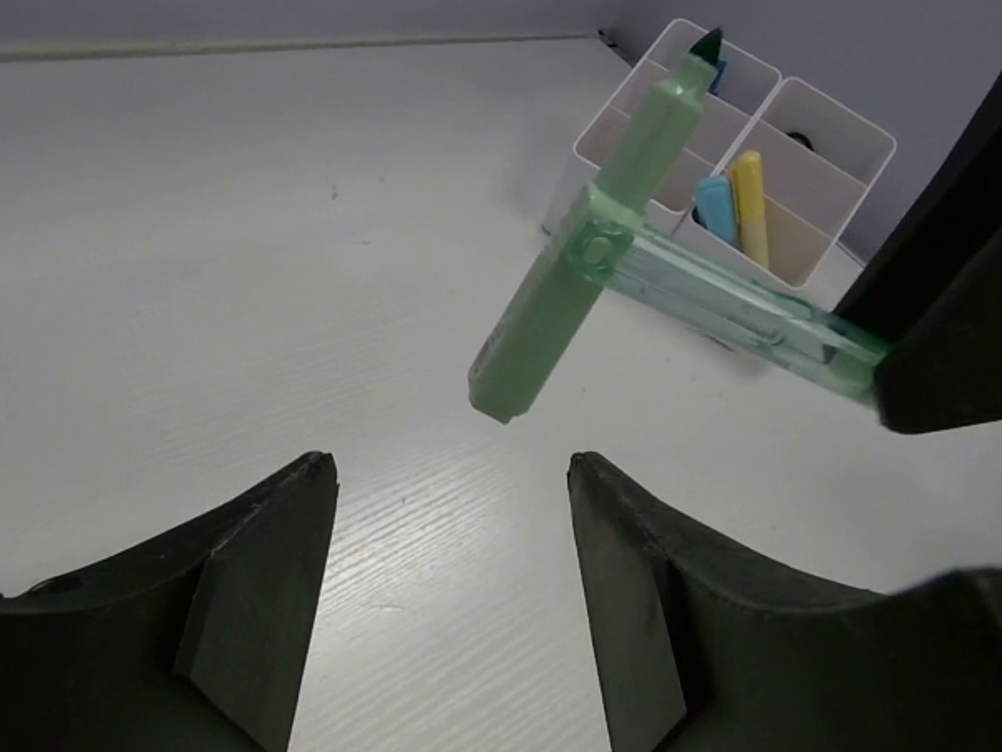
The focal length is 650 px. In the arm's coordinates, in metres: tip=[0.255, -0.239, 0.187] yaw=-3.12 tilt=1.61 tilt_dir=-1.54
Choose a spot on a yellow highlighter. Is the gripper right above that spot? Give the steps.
Yellow highlighter: pixel (745, 175)
Spot straight below the gripper: (450, 463)
Error right in the picture ≈ 0.200 m
Error up in the picture ≈ 0.295 m
Picture right, in the arm's axes = (cos(yaw), sin(yaw)) = (cos(-3.12), sin(-3.12)) = (-1.000, -0.022)
Picture up, in the arm's axes = (-sin(yaw), cos(yaw)) = (0.022, -1.000)
Move = error right * picture right + error up * picture up = 0.200 * (-1.000, -0.022) + 0.295 * (0.022, -1.000) = (-0.194, -0.299) m
Target = tip + move = (0.255, -0.239) + (-0.194, -0.299) = (0.061, -0.538) m
Distance to move = sqrt((-0.194)^2 + (-0.299)^2) = 0.356 m
Lined up (within 0.02 m)? 0.356 >= 0.02, so no
